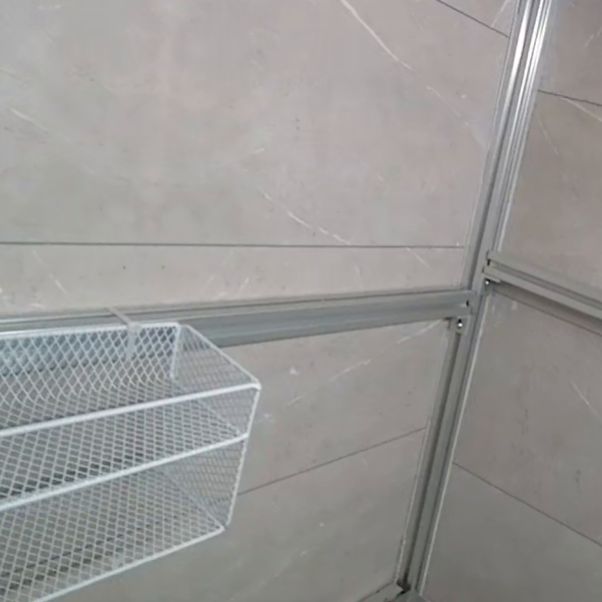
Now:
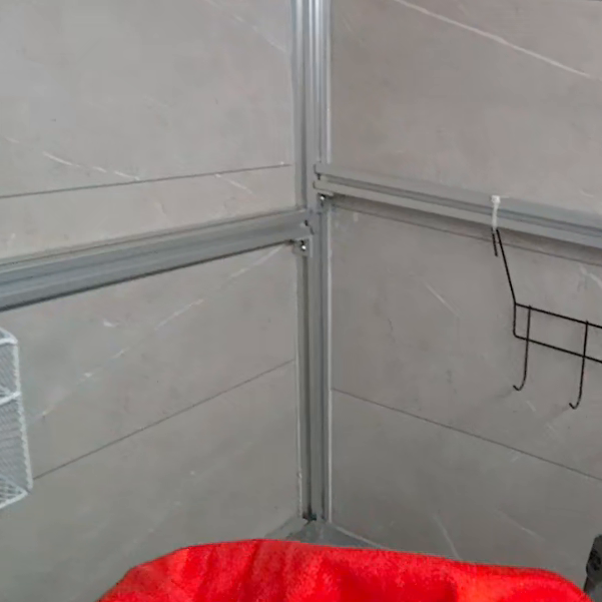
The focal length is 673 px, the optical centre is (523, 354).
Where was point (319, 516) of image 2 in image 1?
[412, 586]
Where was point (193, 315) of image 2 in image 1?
[359, 373]
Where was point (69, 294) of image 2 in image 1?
[272, 340]
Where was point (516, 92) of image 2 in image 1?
out of view
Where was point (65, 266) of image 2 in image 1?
[282, 316]
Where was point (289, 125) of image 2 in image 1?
[472, 212]
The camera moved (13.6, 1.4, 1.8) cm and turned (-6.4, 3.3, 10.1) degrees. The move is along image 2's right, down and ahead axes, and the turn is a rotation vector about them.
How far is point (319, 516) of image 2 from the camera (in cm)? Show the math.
Same point in image 1: (412, 586)
Lens distortion: small, but non-square pixels can throw off triangulation
Depth ≈ 104.8 cm
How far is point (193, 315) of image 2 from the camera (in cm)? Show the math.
Same point in image 1: (359, 373)
Lens distortion: small
Corrected for the turn = (359, 373) rotated by (6.4, -3.3, -10.1) degrees = (317, 330)
Shift in x = 317 - 193 = 124 px
Pixels from centre = 317 - 523 = -206 px
Depth = (focal length * move right - pixels from centre * move ahead) / shift = (673 * 13.6 - (-206) * 1.8) / 124 = (9152.8 - (-370.8)) / 124 = 9523.6 / 124 = 76.8 cm
